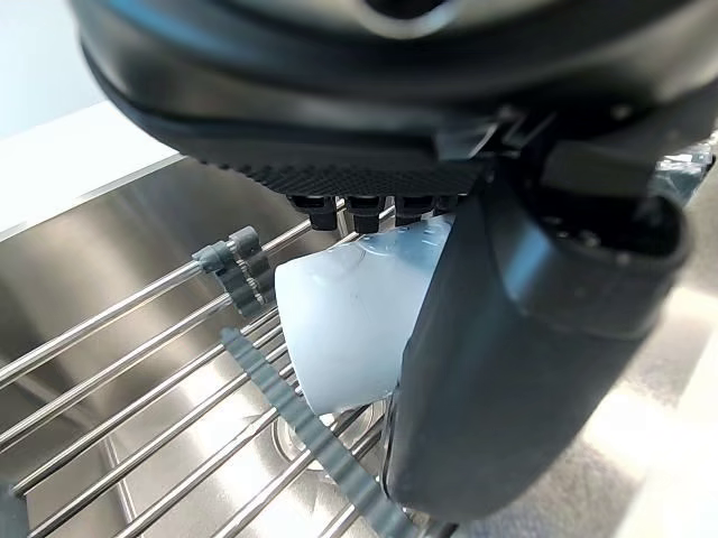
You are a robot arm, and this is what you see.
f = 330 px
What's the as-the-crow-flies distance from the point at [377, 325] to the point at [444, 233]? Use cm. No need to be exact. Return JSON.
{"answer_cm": 4}
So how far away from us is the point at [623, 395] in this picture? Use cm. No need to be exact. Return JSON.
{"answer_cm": 14}
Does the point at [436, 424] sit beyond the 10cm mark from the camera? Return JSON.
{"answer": false}
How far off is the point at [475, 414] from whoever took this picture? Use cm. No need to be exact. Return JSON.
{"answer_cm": 6}
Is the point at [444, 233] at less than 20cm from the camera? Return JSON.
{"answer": true}
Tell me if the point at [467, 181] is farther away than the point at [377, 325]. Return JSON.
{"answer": false}
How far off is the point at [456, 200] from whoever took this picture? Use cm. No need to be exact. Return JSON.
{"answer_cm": 11}
